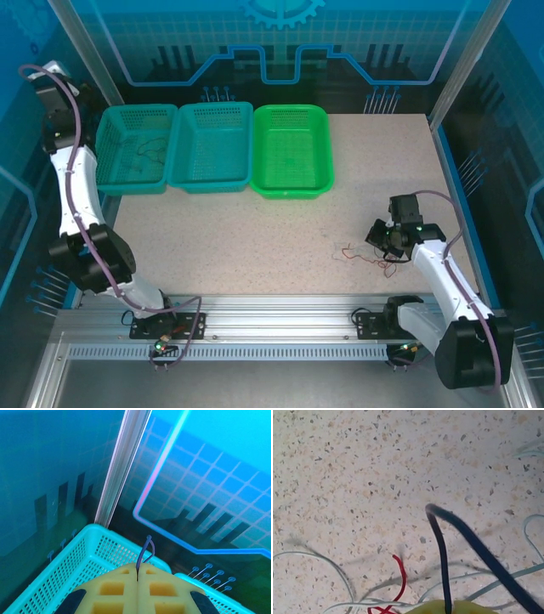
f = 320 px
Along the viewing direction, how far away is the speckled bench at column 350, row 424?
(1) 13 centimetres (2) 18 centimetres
2
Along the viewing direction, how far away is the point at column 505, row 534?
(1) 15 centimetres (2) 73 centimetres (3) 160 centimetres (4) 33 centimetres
1
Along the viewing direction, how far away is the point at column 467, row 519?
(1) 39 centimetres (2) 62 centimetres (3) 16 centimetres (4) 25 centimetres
3
